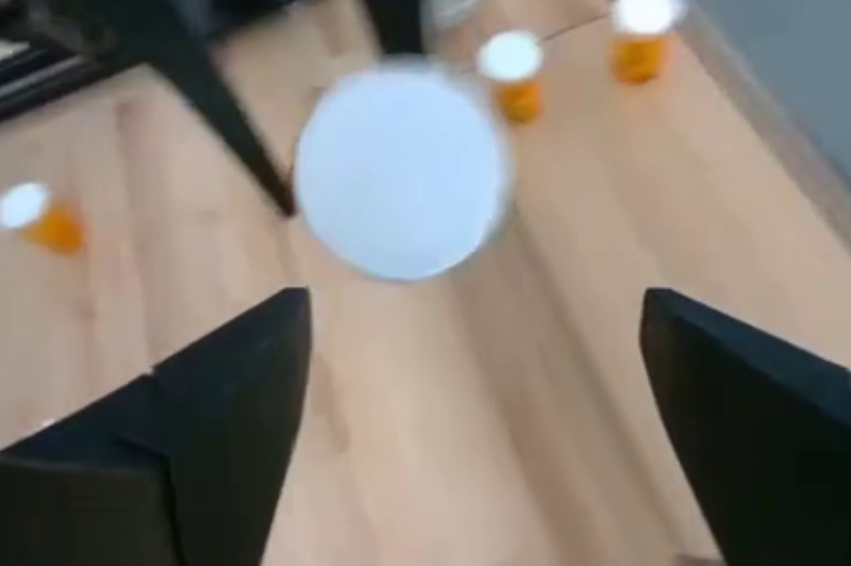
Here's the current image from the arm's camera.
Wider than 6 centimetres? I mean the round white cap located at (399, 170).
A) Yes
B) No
B)
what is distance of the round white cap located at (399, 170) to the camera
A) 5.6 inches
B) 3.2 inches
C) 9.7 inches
A)
